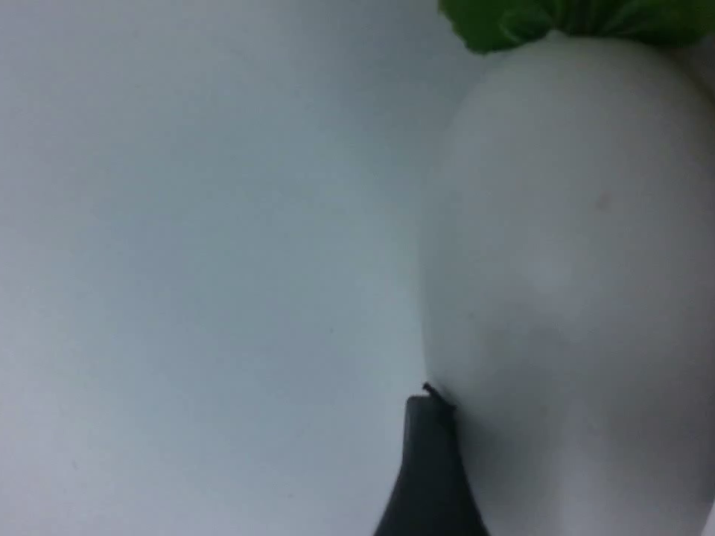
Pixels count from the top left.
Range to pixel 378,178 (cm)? 14.1 centimetres.
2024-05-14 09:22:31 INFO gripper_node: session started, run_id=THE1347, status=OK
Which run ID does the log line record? The log line records the run ID THE1347.
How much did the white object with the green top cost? Can't tell from the photo.
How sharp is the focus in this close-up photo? The photo is soft and rather blurry.
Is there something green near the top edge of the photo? Yes, there is something green at the top edge, towards the right.
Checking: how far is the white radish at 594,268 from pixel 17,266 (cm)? 10.7 centimetres.
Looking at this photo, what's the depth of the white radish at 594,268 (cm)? 9.4 centimetres.
